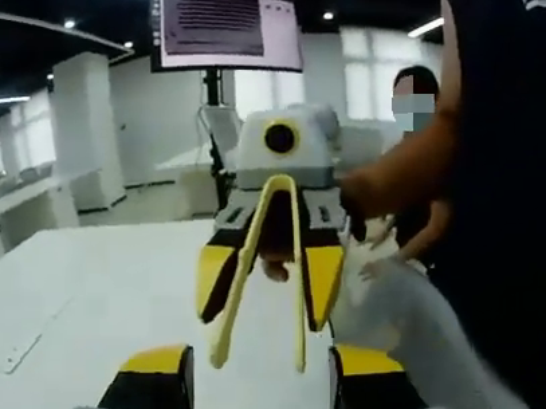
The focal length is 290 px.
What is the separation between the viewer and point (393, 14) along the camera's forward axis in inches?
136.97

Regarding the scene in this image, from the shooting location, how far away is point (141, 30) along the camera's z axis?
136.90 inches

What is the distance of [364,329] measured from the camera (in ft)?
1.209

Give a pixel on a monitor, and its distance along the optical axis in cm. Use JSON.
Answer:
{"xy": [226, 27], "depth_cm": 88.5}

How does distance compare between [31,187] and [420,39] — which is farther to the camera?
[420,39]

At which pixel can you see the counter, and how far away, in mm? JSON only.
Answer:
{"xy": [75, 352], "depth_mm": 370}

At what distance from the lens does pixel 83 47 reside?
3.288 meters

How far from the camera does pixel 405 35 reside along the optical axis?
390.3cm

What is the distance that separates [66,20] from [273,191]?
399.3 cm

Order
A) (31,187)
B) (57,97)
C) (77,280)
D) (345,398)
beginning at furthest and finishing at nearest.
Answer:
(57,97) > (31,187) > (77,280) > (345,398)

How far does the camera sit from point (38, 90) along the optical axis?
12.229ft

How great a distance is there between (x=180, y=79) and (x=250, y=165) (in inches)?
197.77

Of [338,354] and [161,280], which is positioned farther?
[161,280]

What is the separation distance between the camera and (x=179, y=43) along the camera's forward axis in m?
0.809

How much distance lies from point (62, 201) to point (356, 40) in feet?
15.966

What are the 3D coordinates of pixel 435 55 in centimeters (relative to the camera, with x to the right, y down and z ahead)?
(290.4, -269.4, 392.2)

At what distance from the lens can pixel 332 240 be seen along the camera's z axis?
16.1 cm

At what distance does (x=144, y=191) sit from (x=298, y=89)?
3.202 metres

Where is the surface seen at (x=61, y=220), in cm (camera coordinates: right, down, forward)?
(-233.3, 12.8, 248.7)
